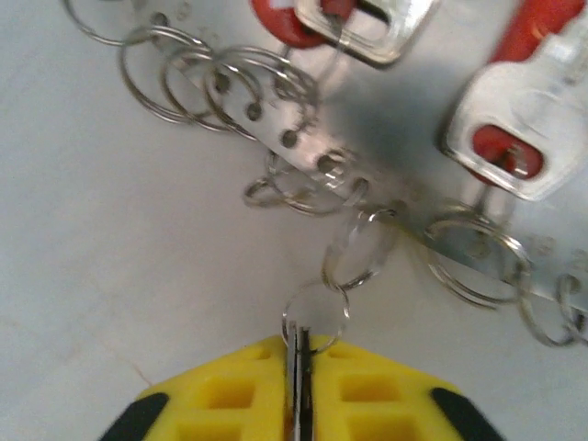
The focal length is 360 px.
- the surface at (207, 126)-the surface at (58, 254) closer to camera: surface at (207, 126)
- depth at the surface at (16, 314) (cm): 12.8
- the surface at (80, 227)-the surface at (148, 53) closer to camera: surface at (148, 53)
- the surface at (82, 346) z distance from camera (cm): 12.7
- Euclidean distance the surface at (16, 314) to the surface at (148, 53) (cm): 10.6
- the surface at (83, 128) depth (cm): 9.9
